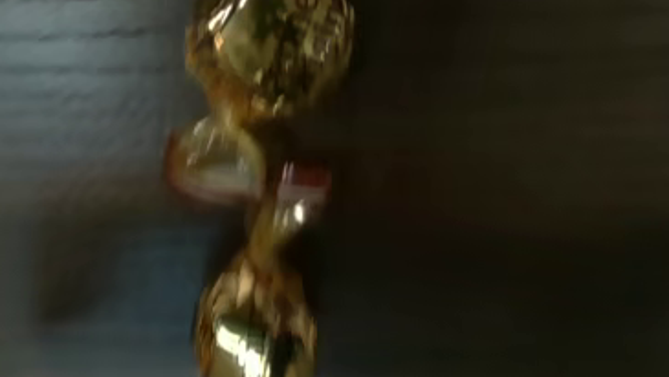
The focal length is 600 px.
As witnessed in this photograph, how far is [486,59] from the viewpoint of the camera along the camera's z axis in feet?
0.321

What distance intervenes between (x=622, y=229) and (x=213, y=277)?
72 mm

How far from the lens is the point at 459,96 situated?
9.9 centimetres

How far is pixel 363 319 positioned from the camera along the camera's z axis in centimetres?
11.0

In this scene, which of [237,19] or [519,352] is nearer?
[237,19]

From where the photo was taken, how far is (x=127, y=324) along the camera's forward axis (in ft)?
0.347

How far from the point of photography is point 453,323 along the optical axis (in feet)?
0.369

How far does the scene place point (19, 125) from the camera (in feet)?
0.303

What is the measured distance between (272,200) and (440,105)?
0.103 feet

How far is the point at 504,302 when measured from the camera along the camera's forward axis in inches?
4.41

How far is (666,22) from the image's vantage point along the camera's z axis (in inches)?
3.90

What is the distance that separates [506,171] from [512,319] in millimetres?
29

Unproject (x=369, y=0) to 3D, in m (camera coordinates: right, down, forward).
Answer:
(0.005, -0.029, 0.093)

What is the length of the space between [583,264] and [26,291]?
9.9 centimetres

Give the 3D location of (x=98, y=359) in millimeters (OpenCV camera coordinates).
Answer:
(-44, 32, 107)

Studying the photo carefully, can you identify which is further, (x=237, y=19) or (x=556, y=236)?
(x=556, y=236)

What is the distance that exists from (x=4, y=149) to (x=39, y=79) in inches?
0.53

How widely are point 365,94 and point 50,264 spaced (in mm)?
62

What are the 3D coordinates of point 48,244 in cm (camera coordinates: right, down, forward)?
(-5.0, 1.0, 9.9)

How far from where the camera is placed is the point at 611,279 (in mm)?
113
